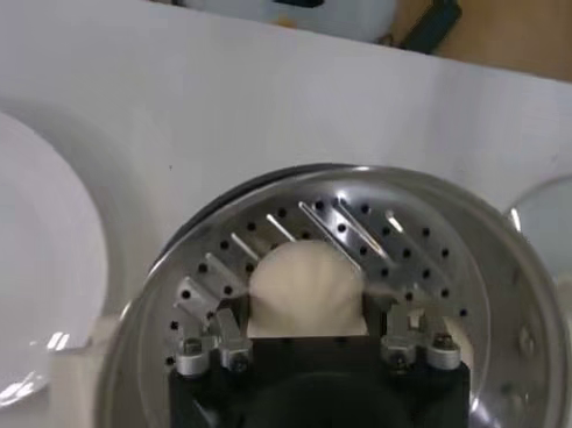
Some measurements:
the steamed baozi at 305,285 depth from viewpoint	0.229 meters
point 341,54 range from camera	0.407 meters
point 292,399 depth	0.124 meters
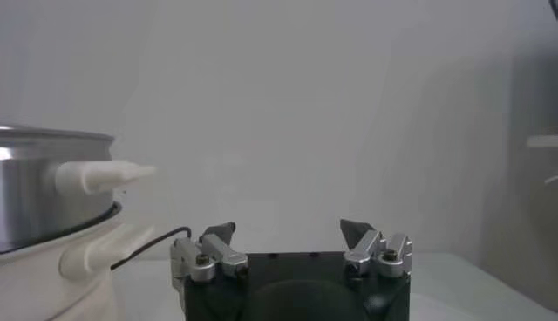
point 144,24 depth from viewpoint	0.498 meters
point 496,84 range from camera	0.544 meters
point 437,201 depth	0.547 meters
